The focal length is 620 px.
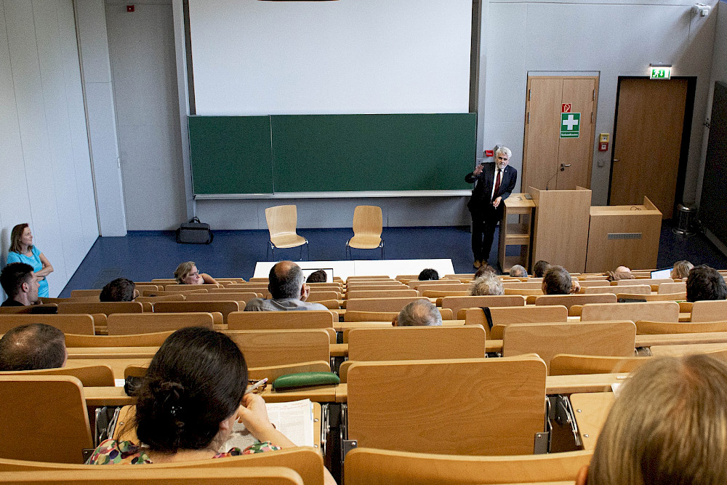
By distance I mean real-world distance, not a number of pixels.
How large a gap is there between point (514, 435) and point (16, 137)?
6.73 meters

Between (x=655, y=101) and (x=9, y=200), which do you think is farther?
(x=655, y=101)

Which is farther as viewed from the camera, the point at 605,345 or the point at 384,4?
the point at 384,4

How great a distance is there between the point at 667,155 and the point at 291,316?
367 inches

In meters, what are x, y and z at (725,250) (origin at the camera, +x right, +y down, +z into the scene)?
(5.40, 0.12, 9.30)

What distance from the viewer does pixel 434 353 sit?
113 inches

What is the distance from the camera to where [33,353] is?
2486 mm

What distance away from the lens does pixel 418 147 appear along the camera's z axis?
1012cm

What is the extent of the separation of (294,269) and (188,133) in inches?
251

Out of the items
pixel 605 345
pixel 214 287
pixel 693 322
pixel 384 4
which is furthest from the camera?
pixel 384 4

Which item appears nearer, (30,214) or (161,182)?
(30,214)

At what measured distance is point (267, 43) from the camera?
9.77 m

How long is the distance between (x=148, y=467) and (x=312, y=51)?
29.9 feet

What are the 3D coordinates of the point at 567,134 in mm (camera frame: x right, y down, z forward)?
(3431, -1810, 10469)

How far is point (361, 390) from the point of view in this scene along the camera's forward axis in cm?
207

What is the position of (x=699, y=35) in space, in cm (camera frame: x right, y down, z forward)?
(548, -338, 1016)

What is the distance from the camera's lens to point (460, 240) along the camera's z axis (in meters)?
10.1

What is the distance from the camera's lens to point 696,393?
977mm

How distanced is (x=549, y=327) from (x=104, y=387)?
77.1 inches

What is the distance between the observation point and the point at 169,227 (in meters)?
10.6

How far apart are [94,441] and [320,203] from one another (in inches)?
337

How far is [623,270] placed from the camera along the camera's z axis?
273 inches

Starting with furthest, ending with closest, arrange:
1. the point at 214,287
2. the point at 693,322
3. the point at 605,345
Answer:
the point at 214,287
the point at 693,322
the point at 605,345
